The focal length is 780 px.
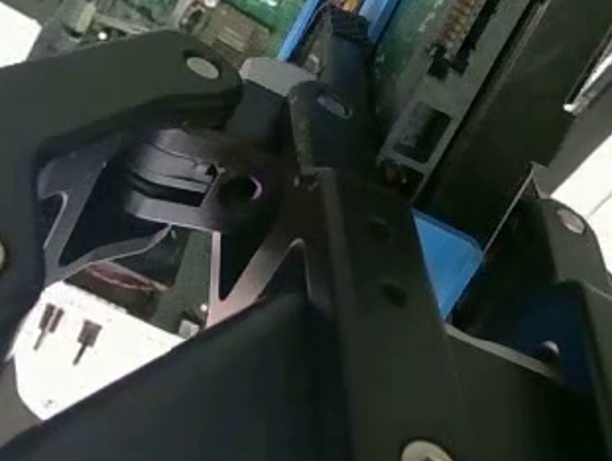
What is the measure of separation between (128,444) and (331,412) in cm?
1.7

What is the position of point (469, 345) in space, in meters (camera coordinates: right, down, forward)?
(0.019, 0.013, 0.090)

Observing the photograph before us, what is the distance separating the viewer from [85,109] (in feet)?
0.299

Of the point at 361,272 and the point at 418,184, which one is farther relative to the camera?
the point at 418,184

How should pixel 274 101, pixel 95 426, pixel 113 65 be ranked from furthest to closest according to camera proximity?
pixel 274 101
pixel 113 65
pixel 95 426

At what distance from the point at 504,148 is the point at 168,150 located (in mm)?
50

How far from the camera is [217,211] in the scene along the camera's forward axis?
10.9 centimetres

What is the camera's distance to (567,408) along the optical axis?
3.48 inches

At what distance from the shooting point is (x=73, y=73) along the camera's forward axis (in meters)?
0.095

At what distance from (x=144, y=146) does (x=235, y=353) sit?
38 millimetres

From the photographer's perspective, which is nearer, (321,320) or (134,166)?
(321,320)

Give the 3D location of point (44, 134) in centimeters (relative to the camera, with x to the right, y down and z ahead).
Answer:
(-2.8, -1.0, 8.5)

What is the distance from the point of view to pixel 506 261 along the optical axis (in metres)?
0.125

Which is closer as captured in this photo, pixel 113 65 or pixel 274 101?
pixel 113 65

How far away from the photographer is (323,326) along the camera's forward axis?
0.078m

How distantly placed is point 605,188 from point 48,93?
0.576 m

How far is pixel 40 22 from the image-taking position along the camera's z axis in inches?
14.86

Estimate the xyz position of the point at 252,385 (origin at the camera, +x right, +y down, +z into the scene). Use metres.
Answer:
(-0.005, 0.014, 0.075)

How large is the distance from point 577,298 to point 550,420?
0.020 m

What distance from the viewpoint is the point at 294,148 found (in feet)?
0.355

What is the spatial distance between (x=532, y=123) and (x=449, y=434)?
6.1cm

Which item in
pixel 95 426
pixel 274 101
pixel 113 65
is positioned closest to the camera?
pixel 95 426

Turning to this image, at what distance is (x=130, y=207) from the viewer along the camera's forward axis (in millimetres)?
108
